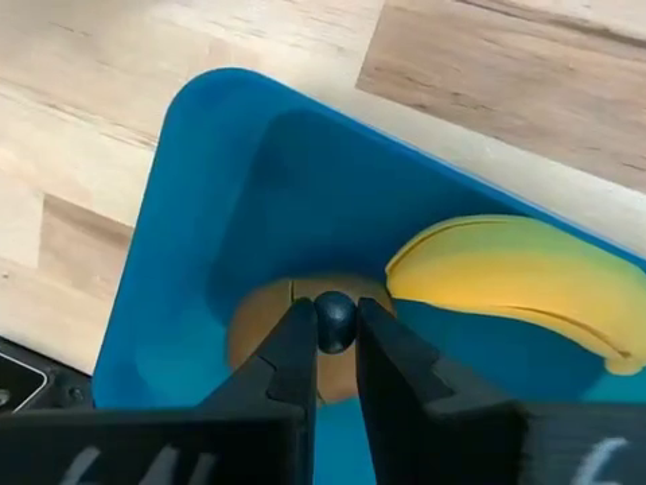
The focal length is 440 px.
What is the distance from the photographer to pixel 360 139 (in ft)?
0.536

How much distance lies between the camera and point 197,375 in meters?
0.173

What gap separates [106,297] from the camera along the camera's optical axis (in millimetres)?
210

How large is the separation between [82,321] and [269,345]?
0.181 meters

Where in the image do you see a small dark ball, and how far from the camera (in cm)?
(333,321), 10.2 cm

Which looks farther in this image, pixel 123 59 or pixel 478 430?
pixel 123 59

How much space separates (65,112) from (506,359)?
214 mm

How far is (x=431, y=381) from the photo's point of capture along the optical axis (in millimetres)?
66

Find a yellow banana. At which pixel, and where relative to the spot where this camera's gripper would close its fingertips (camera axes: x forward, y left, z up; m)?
[532, 286], offset (0.030, -0.061, 0.005)

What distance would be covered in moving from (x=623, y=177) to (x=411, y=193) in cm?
7.3

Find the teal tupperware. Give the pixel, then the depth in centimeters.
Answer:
(197, 202), 14.8 centimeters

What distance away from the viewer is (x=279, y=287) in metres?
0.152

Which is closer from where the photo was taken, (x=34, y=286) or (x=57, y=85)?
(x=57, y=85)

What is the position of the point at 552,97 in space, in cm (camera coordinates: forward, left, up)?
(15.2, -7.8, 4.9)

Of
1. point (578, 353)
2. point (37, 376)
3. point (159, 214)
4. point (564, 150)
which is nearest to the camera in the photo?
point (159, 214)

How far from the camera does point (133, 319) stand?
0.460ft

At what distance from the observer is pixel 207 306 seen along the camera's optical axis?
0.198 meters

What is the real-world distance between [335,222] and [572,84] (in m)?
0.094

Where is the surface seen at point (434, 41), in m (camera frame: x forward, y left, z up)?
(0.151, -0.038, 0.069)

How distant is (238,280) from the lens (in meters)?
0.193
